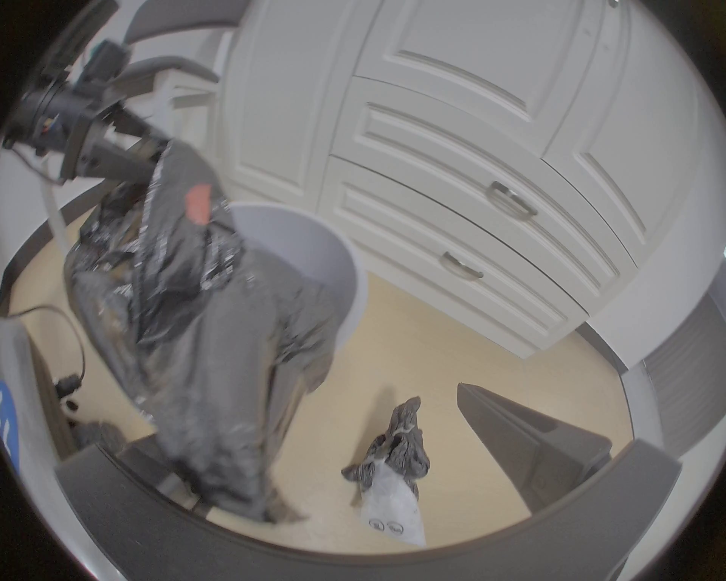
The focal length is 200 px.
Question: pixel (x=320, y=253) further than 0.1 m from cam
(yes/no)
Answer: Yes

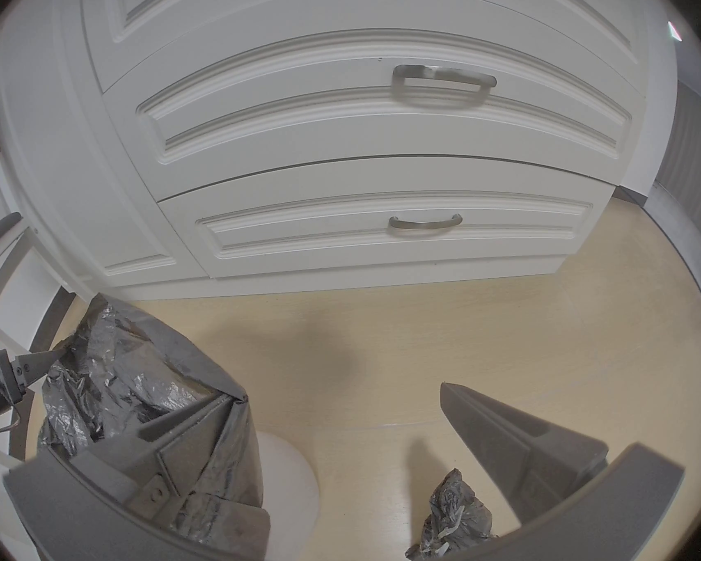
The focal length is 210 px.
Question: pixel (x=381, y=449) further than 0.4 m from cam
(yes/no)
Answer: No

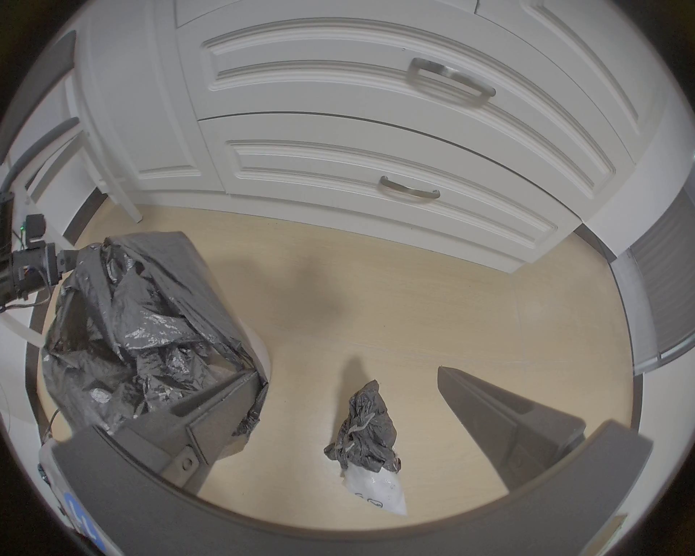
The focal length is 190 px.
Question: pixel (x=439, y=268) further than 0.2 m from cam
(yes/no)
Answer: Yes

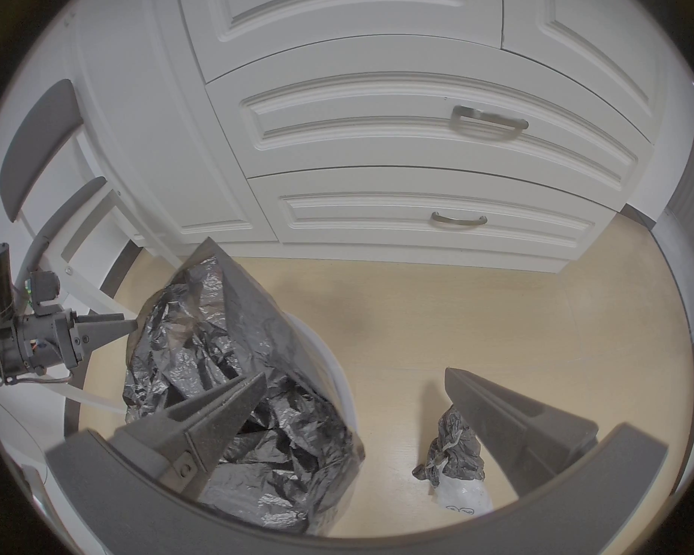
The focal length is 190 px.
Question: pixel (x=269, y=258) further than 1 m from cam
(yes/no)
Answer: No

